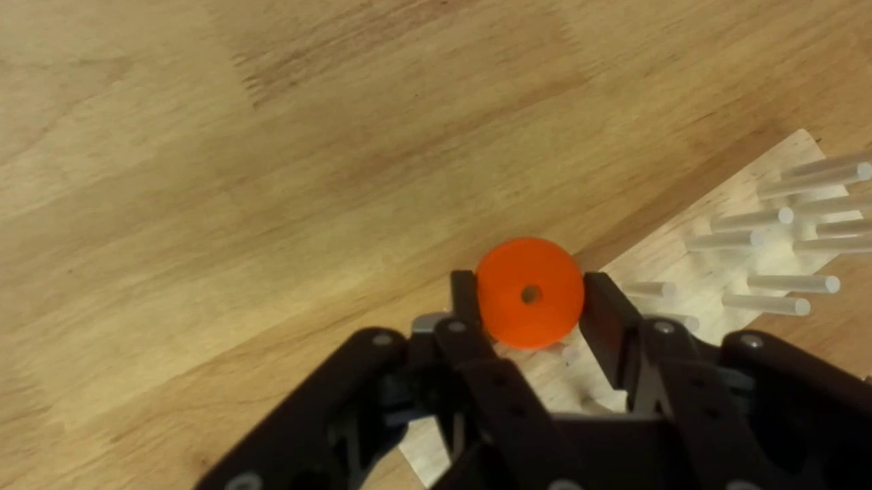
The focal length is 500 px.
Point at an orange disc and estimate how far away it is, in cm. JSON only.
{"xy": [531, 320], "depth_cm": 16.2}
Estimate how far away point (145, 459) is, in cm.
17.9
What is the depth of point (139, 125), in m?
0.186
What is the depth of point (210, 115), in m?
0.190
